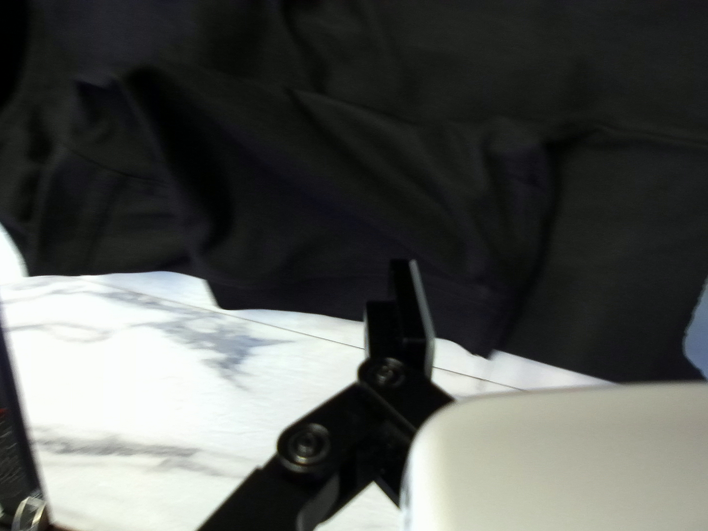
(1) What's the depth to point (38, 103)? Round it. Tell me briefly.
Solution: The depth is 24 centimeters.
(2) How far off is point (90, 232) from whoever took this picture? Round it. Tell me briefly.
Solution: It's roughly 24 centimeters from the lens.
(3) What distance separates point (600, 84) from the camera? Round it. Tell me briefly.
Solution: 21 centimeters, roughly.
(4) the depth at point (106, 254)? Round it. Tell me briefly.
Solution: Roughly 25 centimeters.
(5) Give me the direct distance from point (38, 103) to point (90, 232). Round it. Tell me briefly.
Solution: Close to 6 centimeters.
